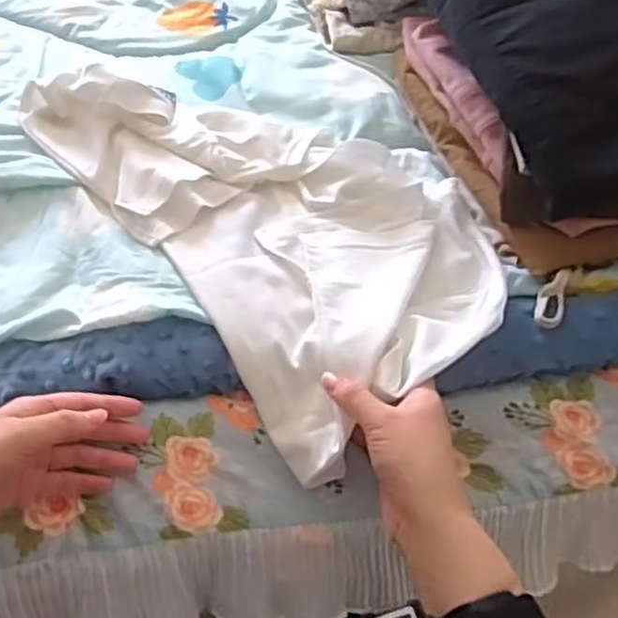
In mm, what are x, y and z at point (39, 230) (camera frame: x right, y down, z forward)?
(-249, -73, 621)

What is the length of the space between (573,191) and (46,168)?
458mm

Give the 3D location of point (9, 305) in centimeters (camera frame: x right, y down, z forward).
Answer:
(-24.7, -0.4, 55.4)

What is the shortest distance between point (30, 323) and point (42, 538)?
164 millimetres

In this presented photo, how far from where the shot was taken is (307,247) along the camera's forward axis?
621mm

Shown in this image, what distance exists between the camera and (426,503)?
463mm

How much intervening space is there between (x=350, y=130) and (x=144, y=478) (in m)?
0.404

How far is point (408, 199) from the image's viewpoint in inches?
25.95

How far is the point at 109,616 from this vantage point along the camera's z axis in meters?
0.501

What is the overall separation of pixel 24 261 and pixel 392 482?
356 mm

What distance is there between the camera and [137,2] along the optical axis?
0.880 meters

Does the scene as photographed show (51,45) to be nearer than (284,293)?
No

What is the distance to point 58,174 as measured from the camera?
2.148 ft

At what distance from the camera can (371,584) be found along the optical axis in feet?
1.802

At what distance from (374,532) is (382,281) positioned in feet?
0.623

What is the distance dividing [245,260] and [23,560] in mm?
289

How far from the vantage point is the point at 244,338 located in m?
0.555

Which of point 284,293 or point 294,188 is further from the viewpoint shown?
point 294,188

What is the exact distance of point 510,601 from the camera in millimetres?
438

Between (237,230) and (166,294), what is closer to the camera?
(166,294)

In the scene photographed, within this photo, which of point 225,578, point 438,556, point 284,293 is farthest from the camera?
point 284,293

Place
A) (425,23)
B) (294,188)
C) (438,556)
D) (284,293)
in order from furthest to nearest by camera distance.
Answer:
(425,23), (294,188), (284,293), (438,556)

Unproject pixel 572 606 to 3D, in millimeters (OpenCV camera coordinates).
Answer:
(323, 377, 1019)
